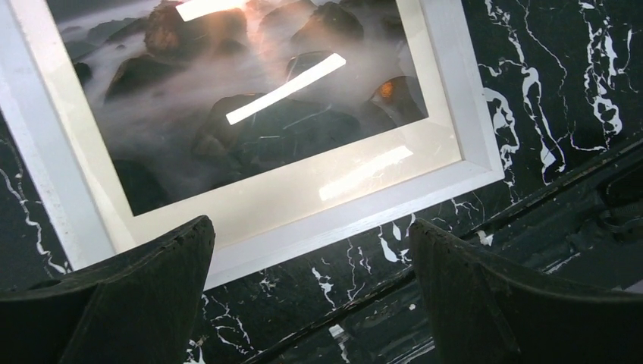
Q1. Range to the spot at pixel (186, 166), in centimeters? Answer in JSON.
A1. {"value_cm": 25.6}

Q2. How far back from the lens is the spot at pixel (549, 177), in centimeters? Answer in JSON.
A2. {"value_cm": 31.3}

Q3. distance from camera to the spot at pixel (197, 80), in centimeters? Answer in JSON.
A3. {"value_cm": 25.0}

Q4. The spot at pixel (451, 170) vs the spot at pixel (78, 344): is the first one nearer the camera? Answer in JSON.
A4. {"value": false}

Q5. How far off is the spot at pixel (290, 152) from whoever took this picture, in centimeters? Answer in JSON.
A5. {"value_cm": 26.7}

